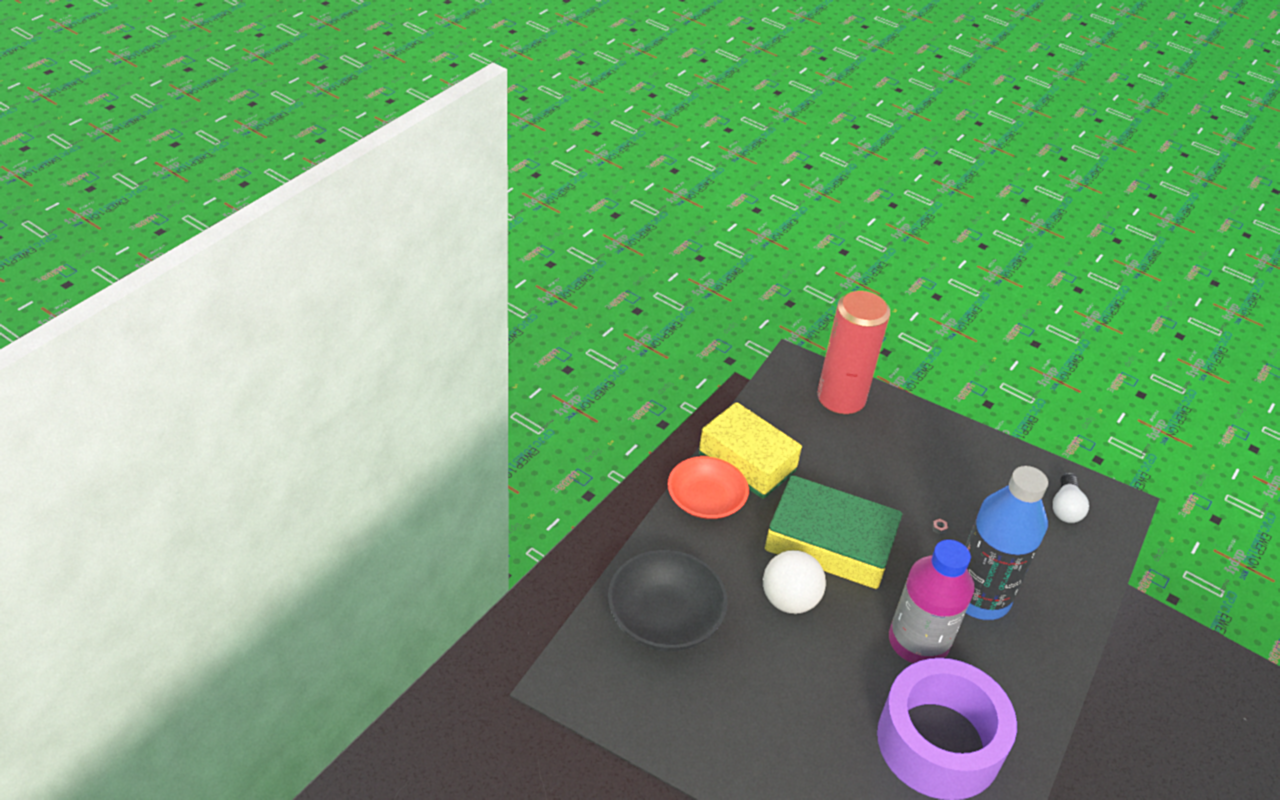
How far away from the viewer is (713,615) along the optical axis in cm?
116.2

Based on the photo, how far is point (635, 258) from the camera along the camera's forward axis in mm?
2753

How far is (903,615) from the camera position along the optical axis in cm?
113.7

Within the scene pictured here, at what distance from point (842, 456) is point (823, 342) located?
4.236 feet

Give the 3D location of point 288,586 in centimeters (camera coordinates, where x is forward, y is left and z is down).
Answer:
(151.3, 41.3, 21.9)

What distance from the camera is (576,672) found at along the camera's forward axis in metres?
1.128

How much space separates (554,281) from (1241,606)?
1.430 metres

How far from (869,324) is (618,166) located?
1.787 metres

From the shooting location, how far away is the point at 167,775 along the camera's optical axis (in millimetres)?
1490

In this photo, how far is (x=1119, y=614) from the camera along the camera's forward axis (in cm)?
121.8

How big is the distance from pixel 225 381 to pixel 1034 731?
2.678ft

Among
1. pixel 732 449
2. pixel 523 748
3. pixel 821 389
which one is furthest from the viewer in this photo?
pixel 821 389

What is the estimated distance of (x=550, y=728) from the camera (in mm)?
1090

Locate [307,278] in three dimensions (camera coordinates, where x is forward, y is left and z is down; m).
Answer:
(1.278, 0.330, -0.121)

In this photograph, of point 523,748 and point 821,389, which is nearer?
point 523,748

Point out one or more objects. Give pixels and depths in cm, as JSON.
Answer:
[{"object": "bulb", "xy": [1070, 500], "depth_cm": 127.1}, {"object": "can", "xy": [853, 351], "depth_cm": 131.1}]

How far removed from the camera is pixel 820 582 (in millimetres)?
1161

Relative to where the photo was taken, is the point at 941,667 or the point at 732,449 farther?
the point at 732,449
